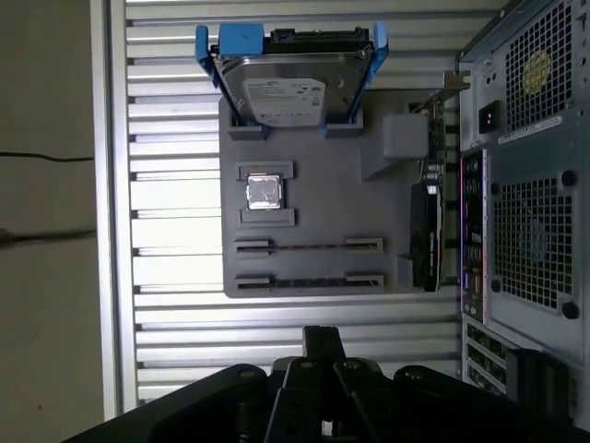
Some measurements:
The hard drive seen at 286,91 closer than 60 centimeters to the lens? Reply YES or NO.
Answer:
YES.
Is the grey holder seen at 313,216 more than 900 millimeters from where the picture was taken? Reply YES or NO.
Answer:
NO.
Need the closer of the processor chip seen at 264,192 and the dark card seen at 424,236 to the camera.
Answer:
The dark card.
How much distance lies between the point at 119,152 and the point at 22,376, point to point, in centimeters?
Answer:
123.7 centimeters.
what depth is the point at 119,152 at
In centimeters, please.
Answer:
37.7 centimeters.
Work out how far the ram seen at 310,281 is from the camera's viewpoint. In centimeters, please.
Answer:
37.1 centimeters.
